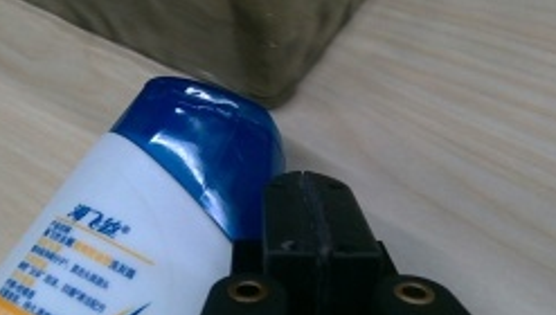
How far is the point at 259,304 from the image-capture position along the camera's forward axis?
6.7cm

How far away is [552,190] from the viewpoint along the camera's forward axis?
13.4cm

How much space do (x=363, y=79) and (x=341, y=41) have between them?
0.019 m

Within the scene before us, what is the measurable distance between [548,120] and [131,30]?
132 millimetres

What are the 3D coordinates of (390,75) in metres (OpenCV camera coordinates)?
(0.036, -0.026, 0.160)

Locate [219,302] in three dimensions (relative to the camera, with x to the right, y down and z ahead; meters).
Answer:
(-0.008, 0.020, 0.068)

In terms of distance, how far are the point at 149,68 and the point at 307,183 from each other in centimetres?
9.3

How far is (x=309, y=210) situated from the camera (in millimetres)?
89

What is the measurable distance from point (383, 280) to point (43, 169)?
0.383ft

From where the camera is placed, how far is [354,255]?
0.075 m

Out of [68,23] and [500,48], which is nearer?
[500,48]

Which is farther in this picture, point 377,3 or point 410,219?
point 377,3

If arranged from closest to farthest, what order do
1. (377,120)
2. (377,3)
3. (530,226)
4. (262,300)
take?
(262,300) → (530,226) → (377,120) → (377,3)

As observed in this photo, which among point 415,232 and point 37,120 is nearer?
point 415,232

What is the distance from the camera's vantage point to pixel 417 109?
152 millimetres

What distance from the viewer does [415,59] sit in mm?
163

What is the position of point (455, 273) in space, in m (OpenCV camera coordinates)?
(0.044, 0.029, 0.123)

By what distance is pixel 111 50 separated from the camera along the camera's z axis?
0.573 ft

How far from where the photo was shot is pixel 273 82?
0.144 metres

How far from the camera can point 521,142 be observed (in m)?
0.143

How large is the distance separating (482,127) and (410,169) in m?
0.026

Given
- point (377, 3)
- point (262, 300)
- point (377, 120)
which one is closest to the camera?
point (262, 300)

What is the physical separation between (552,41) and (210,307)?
0.149m
